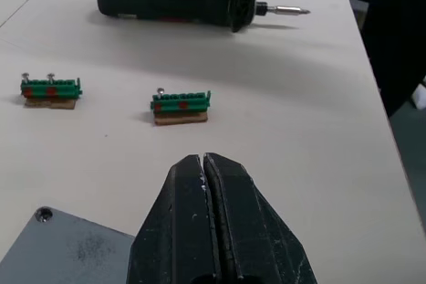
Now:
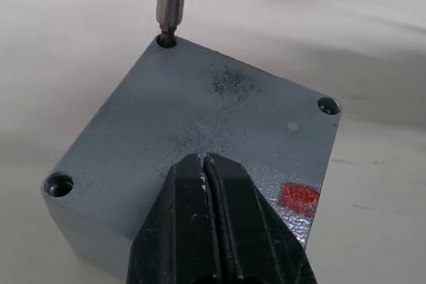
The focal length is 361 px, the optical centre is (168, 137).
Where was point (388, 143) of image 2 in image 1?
hidden
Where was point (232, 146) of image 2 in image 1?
out of view
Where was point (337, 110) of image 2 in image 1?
hidden
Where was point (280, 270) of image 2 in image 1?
on the gripper
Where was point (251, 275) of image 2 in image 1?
on the gripper
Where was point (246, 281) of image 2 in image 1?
on the gripper
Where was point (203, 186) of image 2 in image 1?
on the gripper
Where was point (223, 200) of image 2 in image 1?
on the gripper
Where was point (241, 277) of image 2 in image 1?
on the gripper
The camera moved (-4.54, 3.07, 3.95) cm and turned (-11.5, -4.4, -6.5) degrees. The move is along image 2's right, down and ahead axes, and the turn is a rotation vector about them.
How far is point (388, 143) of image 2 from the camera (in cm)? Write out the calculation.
In image 1: hidden, so can't triangulate
Depth by eye ≈ 18.4 cm
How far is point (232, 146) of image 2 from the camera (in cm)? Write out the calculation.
In image 1: out of view, so can't triangulate
Depth by eye ≈ 10.9 cm
